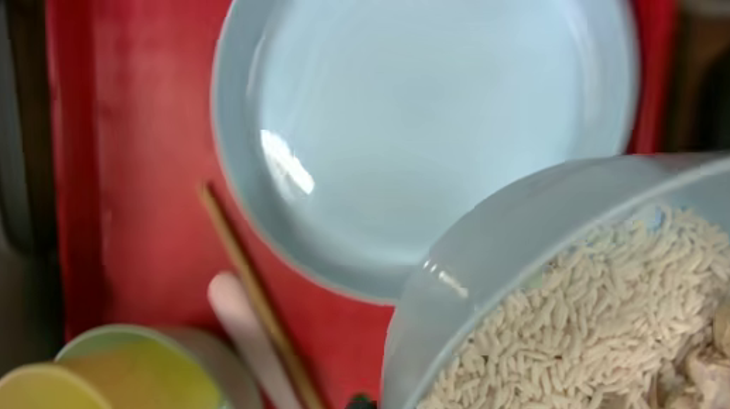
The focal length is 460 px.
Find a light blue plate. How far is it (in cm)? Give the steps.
Pixel: (401, 99)
Edge pixels: (219, 148), (621, 148)
Apparent size = 621 - 219 = 402 px
Real size ≈ 17.9 cm
Distance = focal length * real size / apparent size = 460 * 17.9 / 402 = 20.5 cm
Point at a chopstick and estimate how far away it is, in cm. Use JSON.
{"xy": [225, 233], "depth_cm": 24.4}
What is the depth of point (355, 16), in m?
0.22
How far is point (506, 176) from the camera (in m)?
0.21
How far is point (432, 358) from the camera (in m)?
0.07
